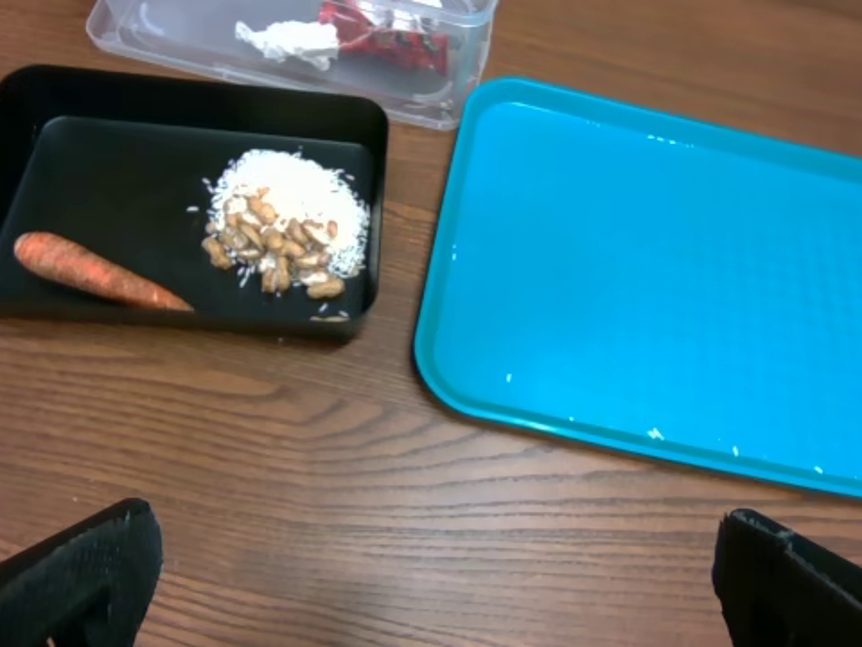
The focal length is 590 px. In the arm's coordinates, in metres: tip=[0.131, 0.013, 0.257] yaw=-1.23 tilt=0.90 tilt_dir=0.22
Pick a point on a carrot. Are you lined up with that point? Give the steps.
Carrot: pixel (56, 259)
Going straight down, the gripper lands at: (368, 579)
Error right in the image ≈ -0.198 m
Error up in the image ≈ 0.172 m
Image right, in the arm's axes = (cos(yaw), sin(yaw)) = (cos(-1.23), sin(-1.23)) = (0.334, -0.942)
Image up, in the arm's axes = (-sin(yaw), cos(yaw)) = (0.942, 0.334)
Move = error right · image right + error up · image up = -0.198 · (0.334, -0.942) + 0.172 · (0.942, 0.334) = (0.096, 0.244) m
New position = tip + move = (0.131, 0.013) + (0.096, 0.244) = (0.227, 0.257) m
Distance to move = √(0.096² + 0.244²) = 0.262 m
Lined up (within 0.02 m)? 0.262 ≥ 0.02, so no
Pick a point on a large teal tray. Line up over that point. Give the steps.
Large teal tray: pixel (692, 308)
Going straight down, the gripper lands at: (368, 579)
Error right in the image ≈ 0.234 m
Error up in the image ≈ 0.192 m
Image right, in the arm's axes = (cos(yaw), sin(yaw)) = (cos(-1.23), sin(-1.23)) = (0.334, -0.942)
Image up, in the arm's axes = (-sin(yaw), cos(yaw)) = (0.942, 0.334)
Move = error right · image right + error up · image up = 0.234 · (0.334, -0.942) + 0.192 · (0.942, 0.334) = (0.259, -0.156) m
New position = tip + move = (0.131, 0.013) + (0.259, -0.156) = (0.390, -0.143) m
Distance to move = √(0.259² + (-0.156)²) = 0.302 m
Lined up before moving (within 0.02 m)? 0.302 ≥ 0.02, so no
